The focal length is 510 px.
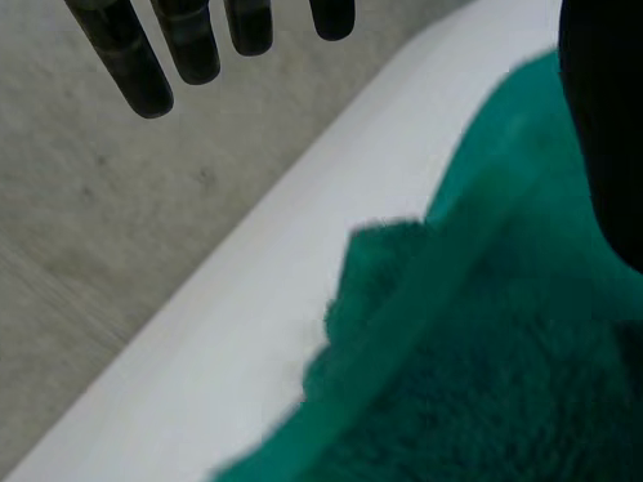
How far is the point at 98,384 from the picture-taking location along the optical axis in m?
0.544

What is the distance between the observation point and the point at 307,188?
0.547 meters

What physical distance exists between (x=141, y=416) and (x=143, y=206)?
0.292m

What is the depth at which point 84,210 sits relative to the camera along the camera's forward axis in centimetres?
57.0

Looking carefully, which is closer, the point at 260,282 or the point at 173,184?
the point at 260,282

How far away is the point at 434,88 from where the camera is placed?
1.613ft

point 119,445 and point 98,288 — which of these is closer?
point 119,445

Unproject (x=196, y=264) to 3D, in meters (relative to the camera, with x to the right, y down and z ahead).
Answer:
(-0.153, 0.029, 0.632)

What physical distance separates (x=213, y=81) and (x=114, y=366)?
36.6 cm

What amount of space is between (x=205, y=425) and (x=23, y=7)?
512mm

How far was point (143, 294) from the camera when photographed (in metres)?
0.597

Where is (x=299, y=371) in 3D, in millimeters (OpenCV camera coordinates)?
(-11, 67, 265)

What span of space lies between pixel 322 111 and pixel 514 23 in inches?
13.02

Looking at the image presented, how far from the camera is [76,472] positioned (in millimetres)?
385

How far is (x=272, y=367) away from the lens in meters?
0.290

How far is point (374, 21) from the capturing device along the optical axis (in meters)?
0.807
